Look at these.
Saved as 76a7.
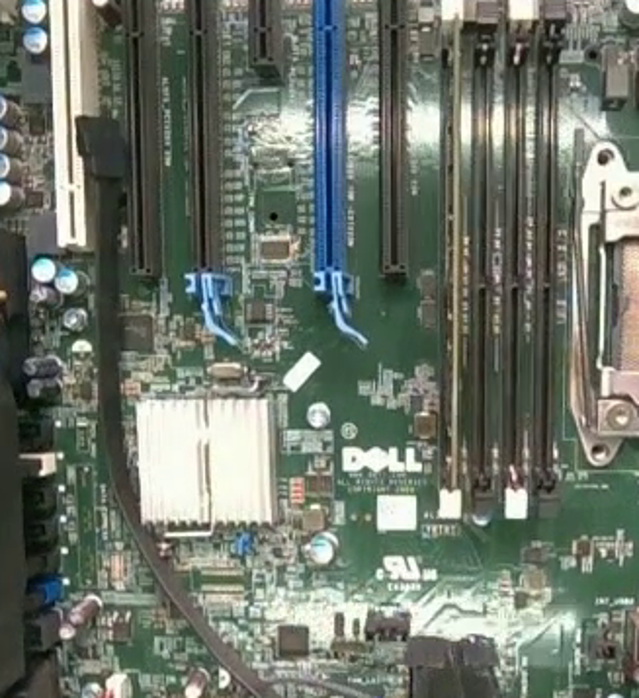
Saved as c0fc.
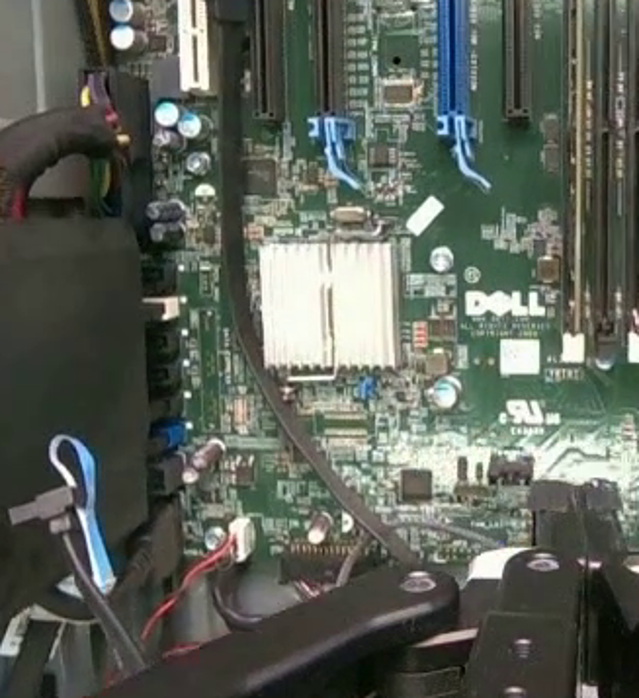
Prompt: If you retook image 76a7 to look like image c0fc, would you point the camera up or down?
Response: Down

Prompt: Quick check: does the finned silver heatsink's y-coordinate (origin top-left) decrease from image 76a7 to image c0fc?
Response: Yes

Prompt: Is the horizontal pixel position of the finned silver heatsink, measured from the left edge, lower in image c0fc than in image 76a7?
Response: No

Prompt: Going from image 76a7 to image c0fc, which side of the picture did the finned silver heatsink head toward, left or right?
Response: Right

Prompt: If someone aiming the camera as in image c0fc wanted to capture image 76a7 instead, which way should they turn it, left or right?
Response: Right

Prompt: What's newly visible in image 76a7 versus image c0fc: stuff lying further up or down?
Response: Up

